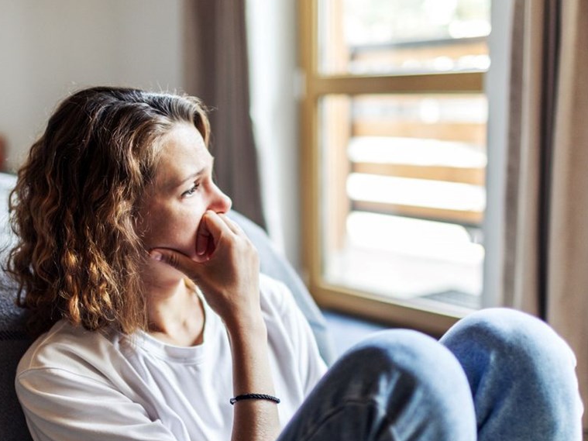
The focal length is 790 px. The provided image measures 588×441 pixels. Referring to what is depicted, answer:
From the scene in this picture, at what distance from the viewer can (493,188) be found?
7.85 feet

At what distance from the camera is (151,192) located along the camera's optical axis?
1014mm

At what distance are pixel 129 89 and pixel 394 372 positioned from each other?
0.56 metres

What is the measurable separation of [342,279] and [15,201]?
2372 millimetres

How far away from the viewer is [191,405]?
102cm

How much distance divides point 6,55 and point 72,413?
2787mm

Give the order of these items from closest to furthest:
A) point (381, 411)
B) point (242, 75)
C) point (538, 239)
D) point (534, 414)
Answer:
point (381, 411) < point (534, 414) < point (538, 239) < point (242, 75)

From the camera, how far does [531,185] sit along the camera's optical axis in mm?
2086

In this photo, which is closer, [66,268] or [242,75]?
[66,268]

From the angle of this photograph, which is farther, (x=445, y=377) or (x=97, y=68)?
(x=97, y=68)

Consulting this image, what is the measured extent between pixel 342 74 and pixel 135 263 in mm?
2178

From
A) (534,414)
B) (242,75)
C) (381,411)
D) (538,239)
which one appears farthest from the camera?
(242,75)

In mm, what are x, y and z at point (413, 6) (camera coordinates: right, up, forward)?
(437, 787, 2951)

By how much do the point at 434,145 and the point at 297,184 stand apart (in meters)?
0.59

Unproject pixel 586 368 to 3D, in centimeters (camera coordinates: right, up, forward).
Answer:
(73, -37, 204)

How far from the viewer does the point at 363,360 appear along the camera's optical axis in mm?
763

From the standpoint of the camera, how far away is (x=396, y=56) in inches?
120

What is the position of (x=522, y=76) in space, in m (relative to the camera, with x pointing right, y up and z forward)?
(0.60, 0.38, 2.15)

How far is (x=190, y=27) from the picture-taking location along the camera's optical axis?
127 inches

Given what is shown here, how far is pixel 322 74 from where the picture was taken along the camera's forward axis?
3193 millimetres

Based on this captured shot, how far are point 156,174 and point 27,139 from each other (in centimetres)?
271

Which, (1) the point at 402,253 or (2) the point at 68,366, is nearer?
(2) the point at 68,366

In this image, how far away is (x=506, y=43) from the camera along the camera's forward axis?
7.64ft
